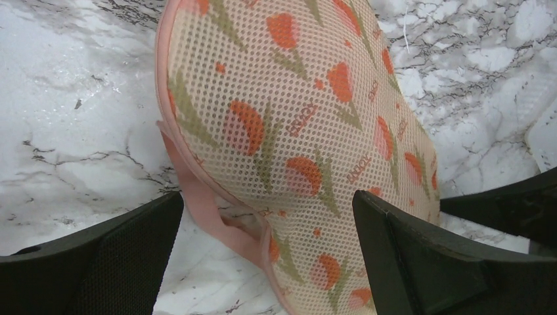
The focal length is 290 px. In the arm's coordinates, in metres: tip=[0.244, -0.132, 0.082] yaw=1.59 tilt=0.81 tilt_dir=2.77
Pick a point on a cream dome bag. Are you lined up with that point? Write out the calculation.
Cream dome bag: pixel (291, 127)
Going straight down, the gripper lands at: (263, 194)
Gap right in the image ≈ 0.013 m
Gap up in the image ≈ 0.036 m
Image right, in the arm's axes = (cos(yaw), sin(yaw)) = (cos(1.59), sin(1.59)) = (-0.019, 1.000)
Image up, in the arm's axes = (-sin(yaw), cos(yaw)) = (-1.000, -0.019)
Move = gap right × image right + gap up × image up = 0.013 × (-0.019, 1.000) + 0.036 × (-1.000, -0.019) = (-0.036, 0.012) m
New position = tip + move = (0.244, -0.132) + (-0.036, 0.012) = (0.208, -0.120) m
Distance to move = √((-0.036)² + 0.012²) = 0.038 m
Lined up (within 0.02 m)? 0.038 ≥ 0.02, so no
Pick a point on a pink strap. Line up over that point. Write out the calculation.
Pink strap: pixel (198, 193)
Going straight down, the gripper lands at: (263, 194)
Gap right in the image ≈ -0.028 m
Gap up in the image ≈ -0.012 m
Image right, in the arm's axes = (cos(yaw), sin(yaw)) = (cos(1.59), sin(1.59)) = (-0.019, 1.000)
Image up, in the arm's axes = (-sin(yaw), cos(yaw)) = (-1.000, -0.019)
Move = gap right × image right + gap up × image up = -0.028 × (-0.019, 1.000) + (-0.012) × (-1.000, -0.019) = (0.013, -0.028) m
New position = tip + move = (0.244, -0.132) + (0.013, -0.028) = (0.257, -0.160) m
Distance to move = √(0.013² + (-0.028)²) = 0.031 m
Lined up before the move (within 0.02 m)? 0.031 ≥ 0.02, so no
